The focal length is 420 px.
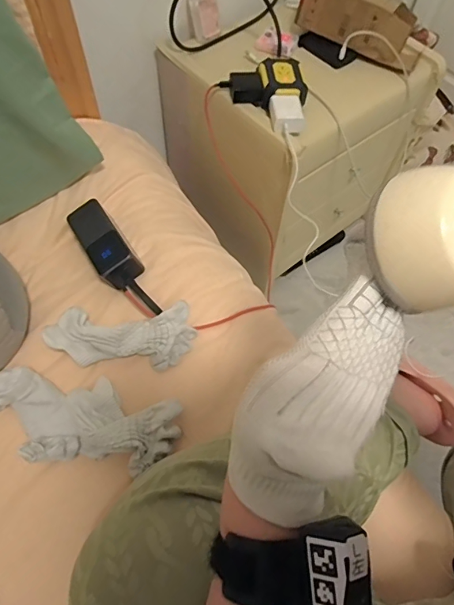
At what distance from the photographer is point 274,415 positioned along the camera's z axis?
0.226 metres

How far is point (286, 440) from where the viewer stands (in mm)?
223

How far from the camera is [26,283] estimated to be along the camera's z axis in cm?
60.2

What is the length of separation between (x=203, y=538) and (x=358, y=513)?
0.668ft

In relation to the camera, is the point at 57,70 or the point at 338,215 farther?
the point at 338,215

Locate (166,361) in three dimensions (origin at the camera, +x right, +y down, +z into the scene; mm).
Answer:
(-78, 76, 539)

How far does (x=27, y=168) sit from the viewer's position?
0.595 meters

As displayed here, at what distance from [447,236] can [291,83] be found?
0.672 metres

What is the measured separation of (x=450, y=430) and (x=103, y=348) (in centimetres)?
46.5

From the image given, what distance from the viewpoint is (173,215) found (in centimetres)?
69.1

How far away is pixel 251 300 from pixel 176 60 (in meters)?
0.550

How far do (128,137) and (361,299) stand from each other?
67.1 centimetres

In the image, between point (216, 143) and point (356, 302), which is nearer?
point (356, 302)

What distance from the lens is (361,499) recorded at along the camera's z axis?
1.398ft

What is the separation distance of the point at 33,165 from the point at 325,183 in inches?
25.88

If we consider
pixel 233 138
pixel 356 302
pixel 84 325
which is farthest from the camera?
pixel 233 138

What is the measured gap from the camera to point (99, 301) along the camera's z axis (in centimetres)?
60.2

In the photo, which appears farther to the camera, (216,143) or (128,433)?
(216,143)

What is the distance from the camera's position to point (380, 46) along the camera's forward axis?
0.857 m

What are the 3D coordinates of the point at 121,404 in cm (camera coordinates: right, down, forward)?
(-12.8, 12.4, 51.1)

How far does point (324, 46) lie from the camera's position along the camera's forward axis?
2.963 feet

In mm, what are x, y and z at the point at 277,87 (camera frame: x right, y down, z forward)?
(92, -388, 768)

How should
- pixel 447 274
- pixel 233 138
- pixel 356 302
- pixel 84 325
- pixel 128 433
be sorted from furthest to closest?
pixel 233 138
pixel 84 325
pixel 128 433
pixel 356 302
pixel 447 274
